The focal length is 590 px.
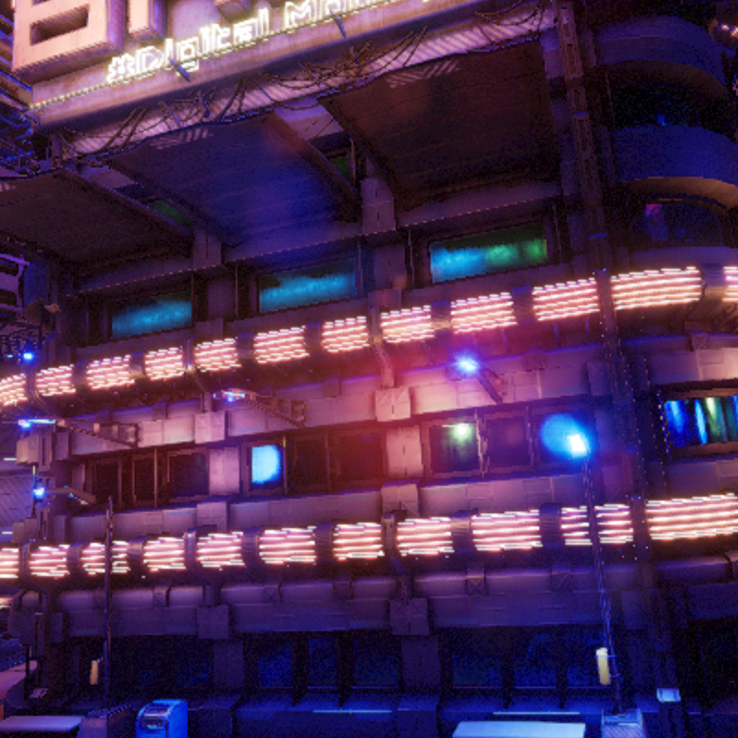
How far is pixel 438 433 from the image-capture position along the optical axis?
14.3 meters

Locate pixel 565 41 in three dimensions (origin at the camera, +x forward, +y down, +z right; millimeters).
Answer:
(13219, -7816, 4731)

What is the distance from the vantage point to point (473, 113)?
1146cm

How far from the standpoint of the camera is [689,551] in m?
11.5

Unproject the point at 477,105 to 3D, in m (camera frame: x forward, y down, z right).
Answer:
(11.22, -5.20, 2.19)

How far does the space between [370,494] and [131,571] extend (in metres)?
6.47

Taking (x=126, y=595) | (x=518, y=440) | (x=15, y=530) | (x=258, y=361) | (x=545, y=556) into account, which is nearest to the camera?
(x=545, y=556)

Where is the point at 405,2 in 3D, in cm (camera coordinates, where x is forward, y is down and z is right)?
(1420, -905, 98)

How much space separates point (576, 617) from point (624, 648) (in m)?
1.27

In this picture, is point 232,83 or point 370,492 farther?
point 232,83

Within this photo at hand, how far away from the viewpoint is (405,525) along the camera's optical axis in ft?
42.0

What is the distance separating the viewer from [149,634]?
15938 millimetres

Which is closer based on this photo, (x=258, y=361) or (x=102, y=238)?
(x=258, y=361)

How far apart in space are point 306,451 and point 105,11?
13413 mm

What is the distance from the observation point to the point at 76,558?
16.0 m

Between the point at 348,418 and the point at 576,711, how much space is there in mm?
7925

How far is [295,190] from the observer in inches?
569

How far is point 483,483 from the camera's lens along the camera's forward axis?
13.0 metres

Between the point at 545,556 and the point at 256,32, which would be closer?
the point at 545,556

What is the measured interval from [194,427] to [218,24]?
427 inches

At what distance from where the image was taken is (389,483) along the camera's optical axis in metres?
14.0

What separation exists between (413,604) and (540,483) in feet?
12.8

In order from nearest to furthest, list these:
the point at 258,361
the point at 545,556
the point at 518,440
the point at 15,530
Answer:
the point at 545,556 < the point at 518,440 < the point at 258,361 < the point at 15,530
